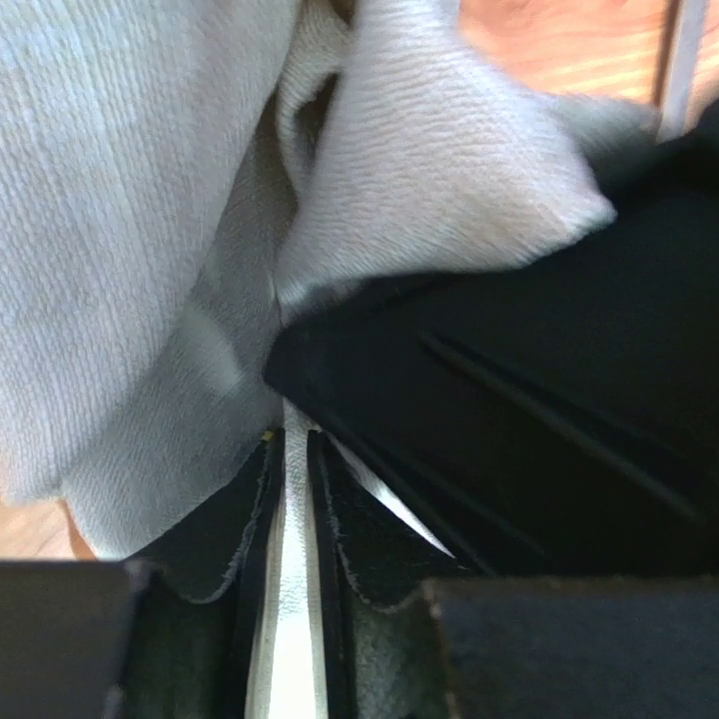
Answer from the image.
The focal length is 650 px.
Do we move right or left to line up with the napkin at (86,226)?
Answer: From the hand's current position, the napkin at (86,226) is to the left.
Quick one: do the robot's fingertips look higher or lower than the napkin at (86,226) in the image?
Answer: The robot's fingertips are lower in the image.
